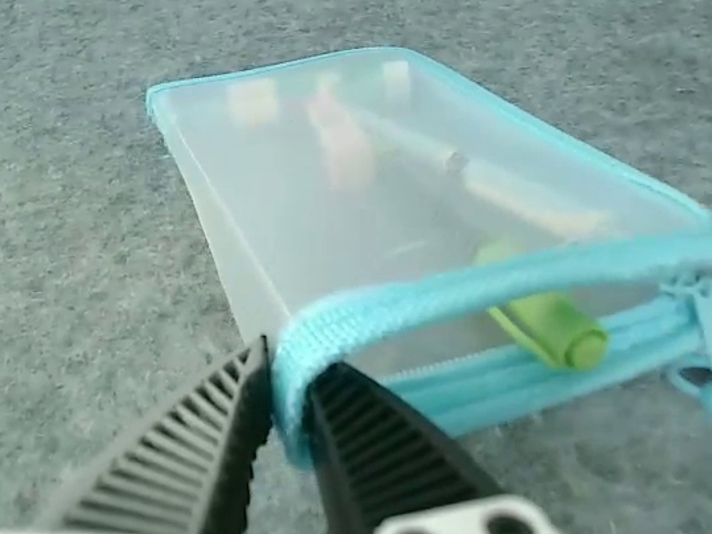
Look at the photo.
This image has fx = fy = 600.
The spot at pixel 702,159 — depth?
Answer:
approx. 0.217 meters
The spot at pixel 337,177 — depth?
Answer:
approx. 0.217 meters
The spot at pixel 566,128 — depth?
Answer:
approx. 0.228 meters
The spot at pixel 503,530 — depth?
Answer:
approx. 0.077 meters
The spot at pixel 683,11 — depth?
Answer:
approx. 0.249 meters
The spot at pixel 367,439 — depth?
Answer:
approx. 0.096 meters
